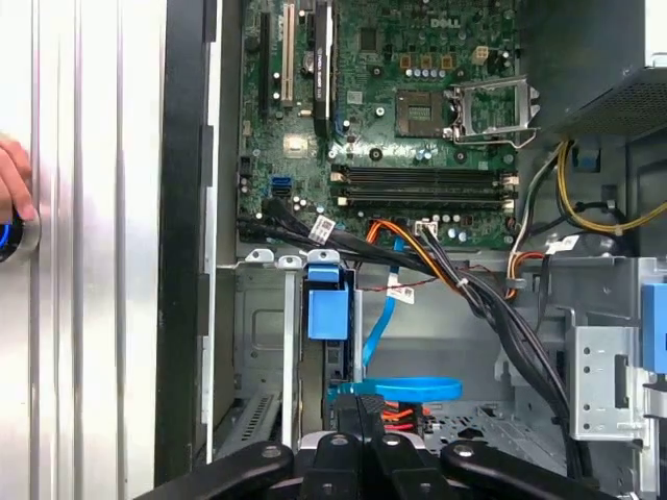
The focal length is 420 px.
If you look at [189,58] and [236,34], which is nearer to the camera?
[189,58]

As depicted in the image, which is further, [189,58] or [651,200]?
[651,200]

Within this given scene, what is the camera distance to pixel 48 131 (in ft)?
1.251

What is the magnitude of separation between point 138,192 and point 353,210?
0.660 ft

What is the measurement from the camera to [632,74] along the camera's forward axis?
0.237 m

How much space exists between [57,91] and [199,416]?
0.347 meters

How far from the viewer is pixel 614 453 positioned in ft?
0.772

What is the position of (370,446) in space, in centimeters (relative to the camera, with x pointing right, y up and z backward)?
(1.2, -5.8, -12.4)

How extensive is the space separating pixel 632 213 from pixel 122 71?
486 millimetres

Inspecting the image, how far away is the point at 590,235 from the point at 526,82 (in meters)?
0.144

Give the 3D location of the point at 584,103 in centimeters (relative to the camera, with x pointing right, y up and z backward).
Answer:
(17.4, 10.4, -28.1)

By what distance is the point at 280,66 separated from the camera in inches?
14.17

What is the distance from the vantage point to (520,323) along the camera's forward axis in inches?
11.17

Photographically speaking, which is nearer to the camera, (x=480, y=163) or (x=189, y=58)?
(x=189, y=58)

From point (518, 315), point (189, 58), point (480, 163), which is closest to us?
point (189, 58)

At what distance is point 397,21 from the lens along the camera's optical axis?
0.369 metres

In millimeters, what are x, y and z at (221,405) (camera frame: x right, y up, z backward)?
(-83, -114, -312)

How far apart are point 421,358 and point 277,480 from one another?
0.292 m

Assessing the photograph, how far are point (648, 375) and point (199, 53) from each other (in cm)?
28.8

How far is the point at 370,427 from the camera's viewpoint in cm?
13.7

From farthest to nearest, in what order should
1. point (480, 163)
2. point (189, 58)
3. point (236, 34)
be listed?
1. point (480, 163)
2. point (236, 34)
3. point (189, 58)

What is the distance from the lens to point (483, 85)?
0.356m

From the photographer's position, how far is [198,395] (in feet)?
0.679
